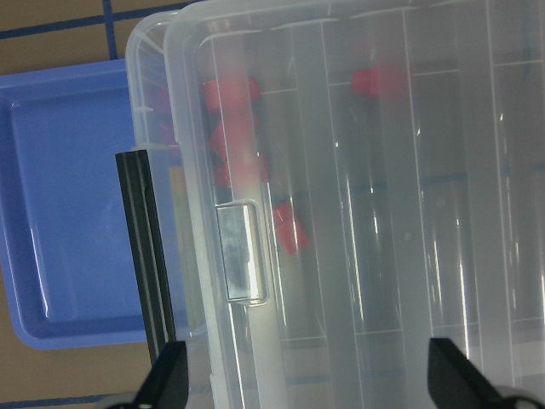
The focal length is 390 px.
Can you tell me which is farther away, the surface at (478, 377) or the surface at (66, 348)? the surface at (66, 348)
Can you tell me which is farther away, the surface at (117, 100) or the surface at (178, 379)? the surface at (117, 100)
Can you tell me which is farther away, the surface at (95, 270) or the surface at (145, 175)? the surface at (95, 270)
